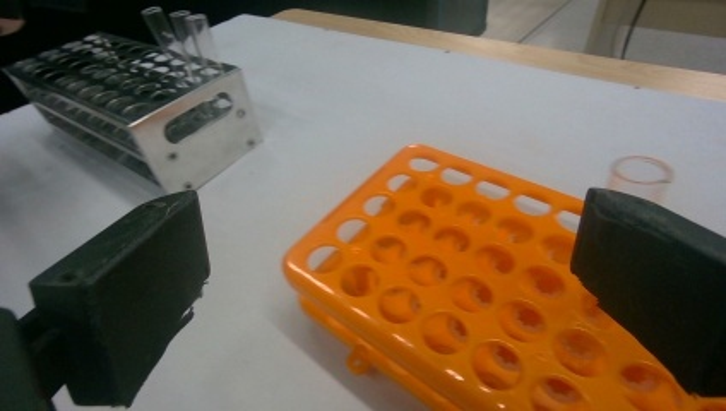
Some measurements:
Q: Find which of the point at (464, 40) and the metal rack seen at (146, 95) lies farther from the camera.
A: point at (464, 40)
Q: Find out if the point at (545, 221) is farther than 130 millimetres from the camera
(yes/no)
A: yes
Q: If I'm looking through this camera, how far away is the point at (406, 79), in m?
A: 0.411
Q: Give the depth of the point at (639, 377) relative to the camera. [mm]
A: 131
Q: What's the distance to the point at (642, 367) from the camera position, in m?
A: 0.133
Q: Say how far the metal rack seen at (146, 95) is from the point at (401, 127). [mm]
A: 212
